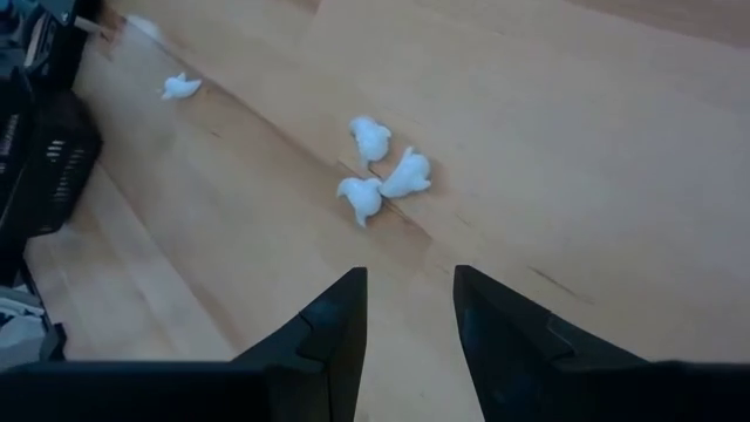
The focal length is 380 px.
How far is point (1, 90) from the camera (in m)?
0.354
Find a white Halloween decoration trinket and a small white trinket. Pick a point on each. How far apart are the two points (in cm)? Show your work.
White Halloween decoration trinket: pixel (360, 189), depth ≈ 18.8 cm
Small white trinket: pixel (370, 134), depth ≈ 18.8 cm
Offset across the image ≈ 2.8 cm
Depth offset = 18.8 - 18.8 = 0.0 cm
Straight-line distance = √(offset across the image² + depth offset²) = √(2.8² + 0.0²) = 2.8 cm
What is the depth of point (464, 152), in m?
0.170
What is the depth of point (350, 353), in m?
0.074
